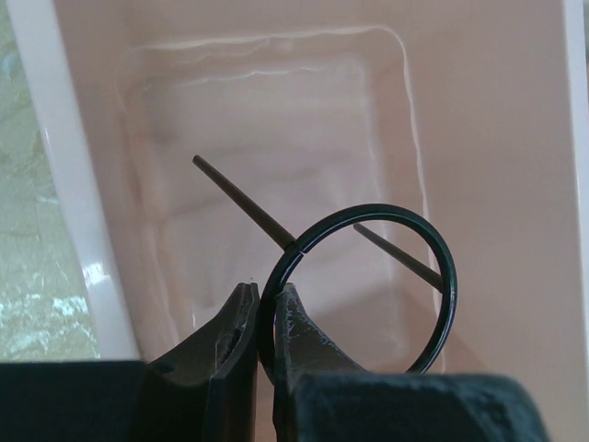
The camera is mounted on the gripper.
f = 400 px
Question: Depth of the point at (309, 272) from the viewer in mm? Tell me briefly.
Answer: 292 millimeters from the camera.

Question: How much is the distance from the point at (411, 196) to the point at (252, 251) in mm? Tell me briefly.
Answer: The distance is about 119 millimeters.

Question: Estimate how far from the lens the point at (525, 350) is. Report lengths in mm. Tell me briefly.
Answer: Somewhere near 223 millimeters.

Question: Please estimate how far the point at (533, 319) lies from the point at (202, 227). Report lengths in mm. Tell me briefly.
Answer: It's about 203 millimeters.

